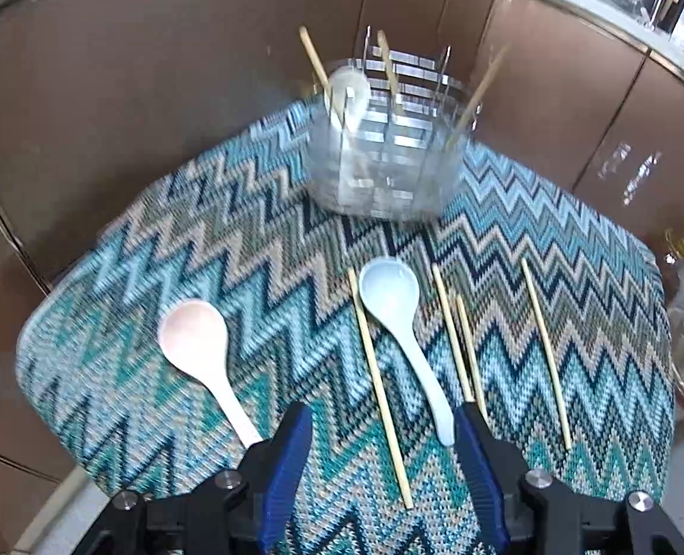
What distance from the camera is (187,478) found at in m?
0.193

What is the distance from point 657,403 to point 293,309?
35.9 cm

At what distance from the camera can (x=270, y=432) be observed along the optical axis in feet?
0.714

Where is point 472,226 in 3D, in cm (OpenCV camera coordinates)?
(14.0, -5.8, 37.0)

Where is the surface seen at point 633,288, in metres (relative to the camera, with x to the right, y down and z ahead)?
(0.354, 0.004, 0.338)

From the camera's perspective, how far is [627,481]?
19.2cm

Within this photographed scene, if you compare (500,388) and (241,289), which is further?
(241,289)

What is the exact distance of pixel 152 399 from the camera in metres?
0.224

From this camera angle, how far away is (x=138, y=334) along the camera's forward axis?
0.254 metres

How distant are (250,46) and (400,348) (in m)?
0.404

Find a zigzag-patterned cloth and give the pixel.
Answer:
(248, 248)

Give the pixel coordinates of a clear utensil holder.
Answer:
(382, 153)

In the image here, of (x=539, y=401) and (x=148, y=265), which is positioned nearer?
(x=539, y=401)

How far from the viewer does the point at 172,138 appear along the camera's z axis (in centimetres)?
38.2

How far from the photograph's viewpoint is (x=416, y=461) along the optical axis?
211 millimetres

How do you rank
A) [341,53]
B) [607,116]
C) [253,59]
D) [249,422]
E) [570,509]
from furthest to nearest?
[607,116]
[341,53]
[253,59]
[249,422]
[570,509]

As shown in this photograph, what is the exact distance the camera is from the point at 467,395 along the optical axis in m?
0.239

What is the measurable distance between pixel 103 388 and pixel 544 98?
117.2cm

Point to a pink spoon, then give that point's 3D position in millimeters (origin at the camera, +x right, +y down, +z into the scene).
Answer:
(194,336), at (-106, 40, 240)

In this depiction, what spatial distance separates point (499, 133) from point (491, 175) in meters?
0.744

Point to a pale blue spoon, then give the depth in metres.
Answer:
[395,302], 0.279 metres
